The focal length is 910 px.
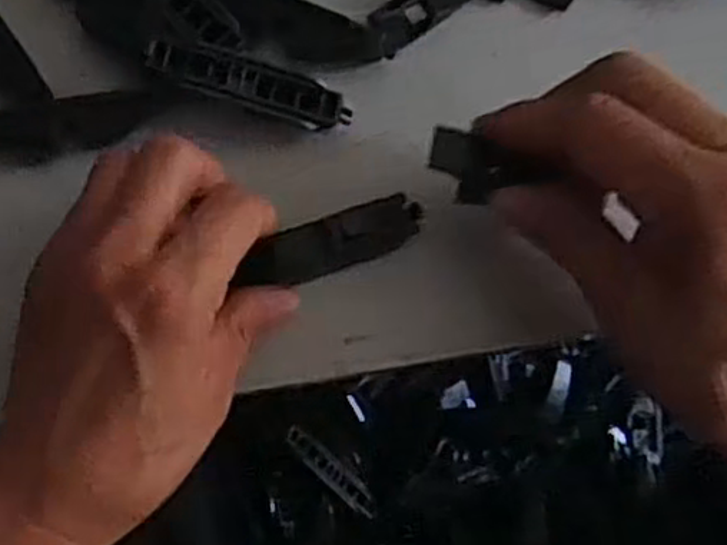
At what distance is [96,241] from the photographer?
0.874 feet

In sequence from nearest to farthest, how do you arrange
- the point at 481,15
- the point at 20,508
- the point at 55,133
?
the point at 20,508
the point at 55,133
the point at 481,15

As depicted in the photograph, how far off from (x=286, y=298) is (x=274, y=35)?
0.101 m

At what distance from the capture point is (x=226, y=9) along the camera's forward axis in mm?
340

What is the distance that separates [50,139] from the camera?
326mm

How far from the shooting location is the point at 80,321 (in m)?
0.264

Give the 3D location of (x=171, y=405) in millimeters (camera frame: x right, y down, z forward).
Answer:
(-57, 39, 266)

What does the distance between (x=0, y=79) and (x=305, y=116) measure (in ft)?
0.388

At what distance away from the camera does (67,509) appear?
10.24 inches

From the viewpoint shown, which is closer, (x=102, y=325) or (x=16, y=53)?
(x=102, y=325)

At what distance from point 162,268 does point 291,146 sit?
0.094 metres

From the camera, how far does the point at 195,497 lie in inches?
18.84

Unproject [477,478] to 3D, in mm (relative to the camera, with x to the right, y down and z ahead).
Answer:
(68, 133, 634)

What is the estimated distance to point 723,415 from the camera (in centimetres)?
28.5

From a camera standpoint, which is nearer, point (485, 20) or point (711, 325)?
point (711, 325)

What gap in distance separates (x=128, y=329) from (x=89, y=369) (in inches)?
0.74

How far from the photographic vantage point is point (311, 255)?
0.328 metres

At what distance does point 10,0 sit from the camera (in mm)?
335

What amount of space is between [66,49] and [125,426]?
0.157m

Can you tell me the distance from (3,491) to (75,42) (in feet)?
0.563

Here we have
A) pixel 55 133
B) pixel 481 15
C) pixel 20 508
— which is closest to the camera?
pixel 20 508

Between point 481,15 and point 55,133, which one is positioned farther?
point 481,15

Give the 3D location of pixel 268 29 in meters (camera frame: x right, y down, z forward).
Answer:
(-0.037, -0.092, 0.342)
